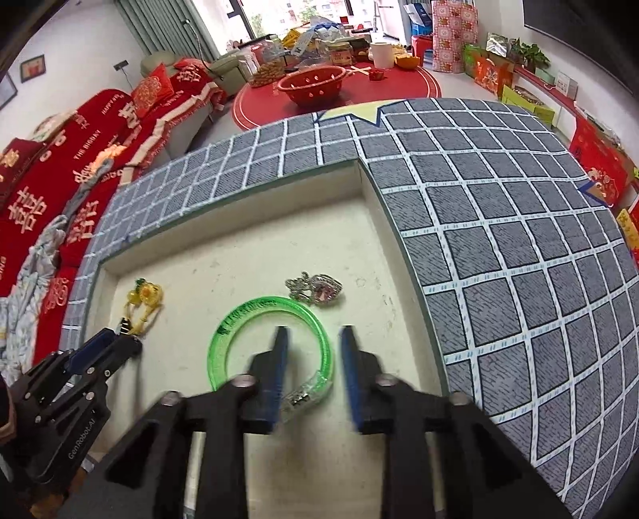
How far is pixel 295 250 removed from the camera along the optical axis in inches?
6.67

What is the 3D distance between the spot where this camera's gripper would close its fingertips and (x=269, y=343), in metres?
0.03

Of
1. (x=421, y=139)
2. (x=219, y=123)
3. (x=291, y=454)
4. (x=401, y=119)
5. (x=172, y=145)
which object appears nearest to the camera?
(x=291, y=454)

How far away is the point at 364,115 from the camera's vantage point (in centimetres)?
24.1

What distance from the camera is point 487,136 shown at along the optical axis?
7.17 inches

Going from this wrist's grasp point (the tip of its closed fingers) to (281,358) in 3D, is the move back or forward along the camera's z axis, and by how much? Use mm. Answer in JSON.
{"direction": "back", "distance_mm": 32}

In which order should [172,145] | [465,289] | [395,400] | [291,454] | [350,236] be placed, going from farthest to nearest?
[172,145] > [350,236] > [465,289] > [291,454] > [395,400]

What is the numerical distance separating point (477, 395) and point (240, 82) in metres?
2.49

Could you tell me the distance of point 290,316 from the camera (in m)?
0.15

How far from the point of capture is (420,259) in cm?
14.5

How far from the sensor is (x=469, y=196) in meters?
0.16

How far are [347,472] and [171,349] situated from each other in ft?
0.48

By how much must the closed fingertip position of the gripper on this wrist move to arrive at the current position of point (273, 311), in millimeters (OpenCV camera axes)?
(-25, -13, 20)

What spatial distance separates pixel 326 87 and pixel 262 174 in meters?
0.41

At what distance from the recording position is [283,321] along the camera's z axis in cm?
14.6

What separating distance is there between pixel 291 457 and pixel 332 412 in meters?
0.04

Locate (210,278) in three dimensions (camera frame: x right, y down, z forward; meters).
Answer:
(-0.079, 0.004, 0.178)

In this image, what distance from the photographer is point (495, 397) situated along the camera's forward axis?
0.309 feet

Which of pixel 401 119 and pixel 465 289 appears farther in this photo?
pixel 401 119

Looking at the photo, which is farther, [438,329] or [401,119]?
[401,119]

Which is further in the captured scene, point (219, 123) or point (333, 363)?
point (219, 123)

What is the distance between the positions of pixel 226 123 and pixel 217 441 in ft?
6.99

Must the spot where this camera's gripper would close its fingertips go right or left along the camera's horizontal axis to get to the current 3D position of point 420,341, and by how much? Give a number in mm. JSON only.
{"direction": "right", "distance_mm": 52}

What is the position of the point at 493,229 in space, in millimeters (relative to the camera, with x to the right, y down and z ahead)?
(129, -31, 139)

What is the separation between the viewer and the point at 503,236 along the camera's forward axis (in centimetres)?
13.5

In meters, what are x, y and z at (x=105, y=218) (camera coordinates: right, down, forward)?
(-0.379, -0.100, 0.323)
